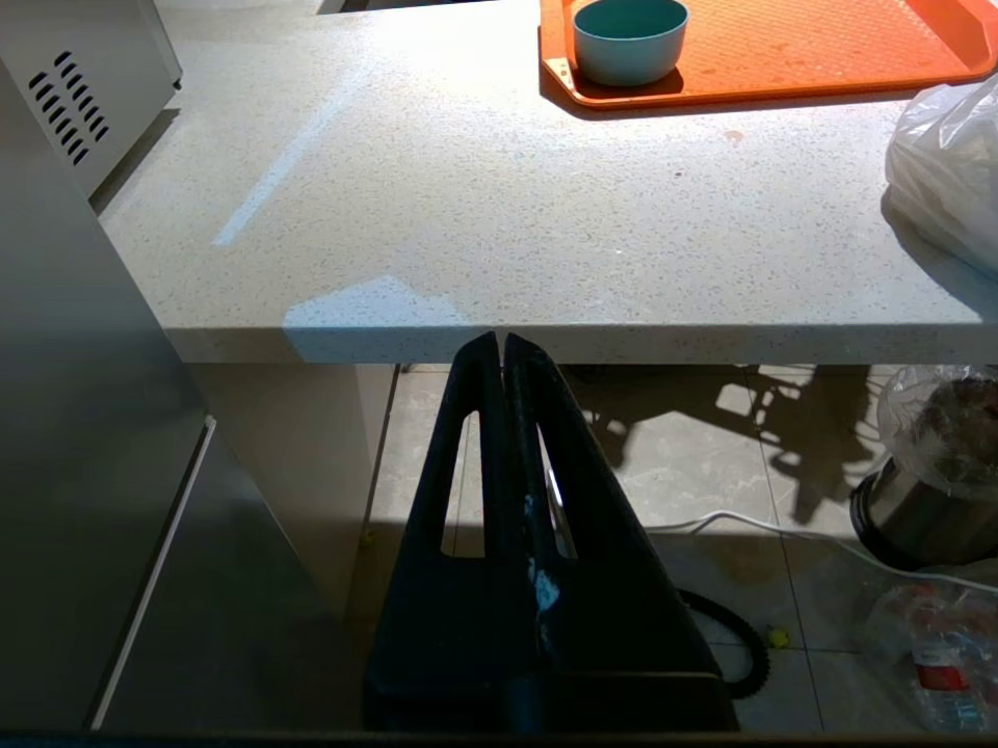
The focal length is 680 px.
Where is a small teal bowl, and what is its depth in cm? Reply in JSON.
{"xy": [610, 58], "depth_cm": 63.2}
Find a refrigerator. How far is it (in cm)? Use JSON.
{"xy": [42, 580], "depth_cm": 31.4}
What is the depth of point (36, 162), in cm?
31.7
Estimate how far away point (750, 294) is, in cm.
46.1
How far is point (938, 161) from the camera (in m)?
0.422
